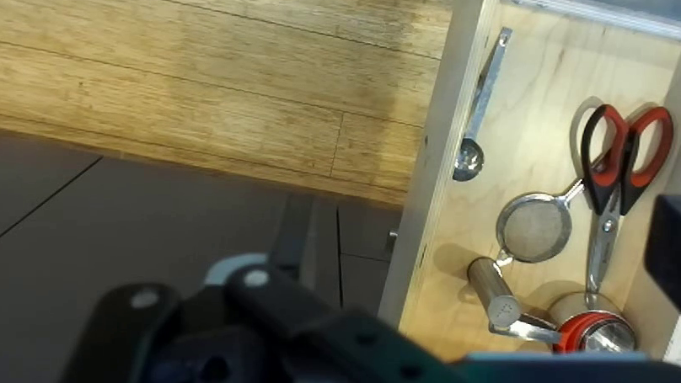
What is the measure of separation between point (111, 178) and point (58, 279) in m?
0.36

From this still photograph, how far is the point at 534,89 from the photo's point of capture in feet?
1.90

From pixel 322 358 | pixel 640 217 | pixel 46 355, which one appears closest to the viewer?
pixel 322 358

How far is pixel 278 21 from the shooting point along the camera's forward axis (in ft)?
3.79

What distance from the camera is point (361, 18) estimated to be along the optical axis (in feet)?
3.79

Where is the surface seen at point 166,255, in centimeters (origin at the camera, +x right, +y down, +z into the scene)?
(-22.3, 8.1, 81.0)

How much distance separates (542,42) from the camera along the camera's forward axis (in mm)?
563

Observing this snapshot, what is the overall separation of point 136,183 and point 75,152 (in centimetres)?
17.7

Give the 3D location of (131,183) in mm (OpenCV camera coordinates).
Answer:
(-343, -14, 1032)

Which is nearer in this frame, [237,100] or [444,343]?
[444,343]

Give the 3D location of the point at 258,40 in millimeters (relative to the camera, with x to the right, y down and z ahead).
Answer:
(-156, -288, 1167)

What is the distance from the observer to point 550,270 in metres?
0.64

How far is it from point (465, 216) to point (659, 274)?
47.0cm

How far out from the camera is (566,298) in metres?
0.64

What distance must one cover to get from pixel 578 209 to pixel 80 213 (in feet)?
2.15

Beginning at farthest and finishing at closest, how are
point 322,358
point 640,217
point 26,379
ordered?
point 640,217, point 26,379, point 322,358

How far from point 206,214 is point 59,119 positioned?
446 mm

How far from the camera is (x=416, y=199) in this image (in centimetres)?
58.8

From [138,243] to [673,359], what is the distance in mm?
637

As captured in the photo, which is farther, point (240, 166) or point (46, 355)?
point (240, 166)

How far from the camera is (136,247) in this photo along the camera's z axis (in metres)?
0.82

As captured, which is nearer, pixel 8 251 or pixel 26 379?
pixel 26 379

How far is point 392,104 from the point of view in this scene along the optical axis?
3.978ft
